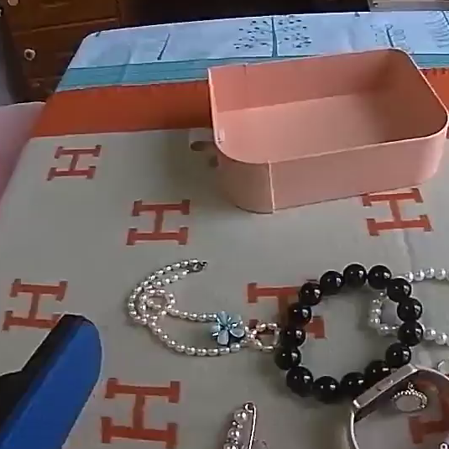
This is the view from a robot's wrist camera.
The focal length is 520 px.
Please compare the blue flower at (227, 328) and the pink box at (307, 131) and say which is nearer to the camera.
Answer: the blue flower
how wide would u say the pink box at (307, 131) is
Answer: 19.3 centimeters
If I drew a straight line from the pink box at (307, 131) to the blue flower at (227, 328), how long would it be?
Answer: 19.3 centimeters
